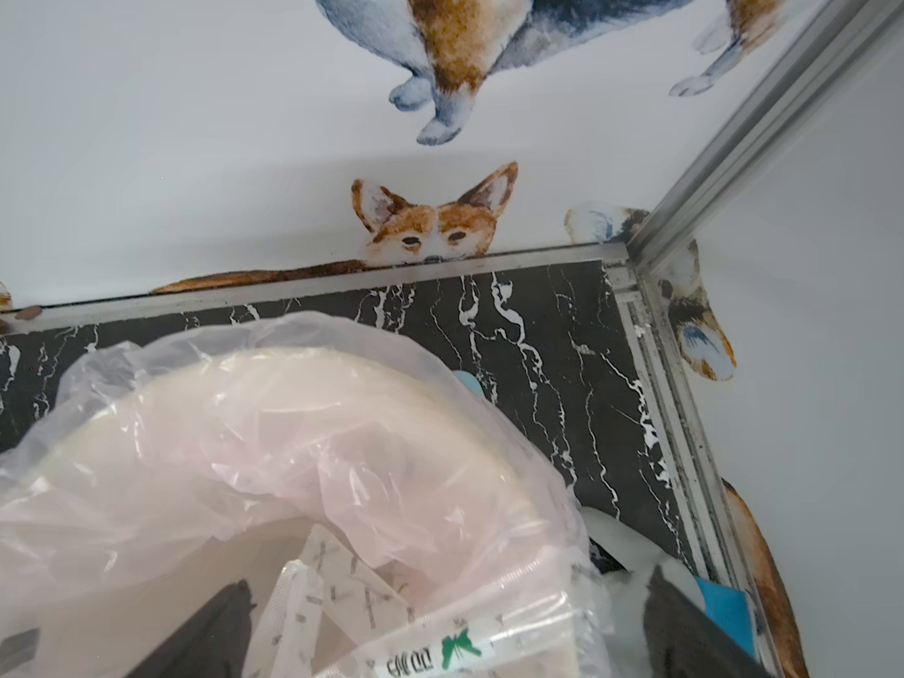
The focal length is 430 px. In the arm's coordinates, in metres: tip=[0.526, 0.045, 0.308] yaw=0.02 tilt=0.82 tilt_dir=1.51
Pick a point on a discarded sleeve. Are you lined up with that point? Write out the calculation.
Discarded sleeve: pixel (433, 663)
Spot straight below the gripper: (436, 577)
Error right in the picture ≈ 0.001 m
Error up in the picture ≈ -0.024 m
Picture right, in the arm's axes = (cos(yaw), sin(yaw)) = (cos(0.02), sin(0.02)) = (1.000, 0.020)
Picture up, in the arm's axes = (-sin(yaw), cos(yaw)) = (-0.020, 1.000)
Move = error right × picture right + error up × picture up = 0.001 × (1.000, 0.020) + (-0.024) × (-0.020, 1.000) = (0.001, -0.024) m
Target = tip + move = (0.526, 0.045) + (0.001, -0.024) = (0.527, 0.021) m
Distance to move = √(0.001² + (-0.024)²) = 0.024 m
Lined up (within 0.02 m)? 0.024 ≥ 0.02, so no
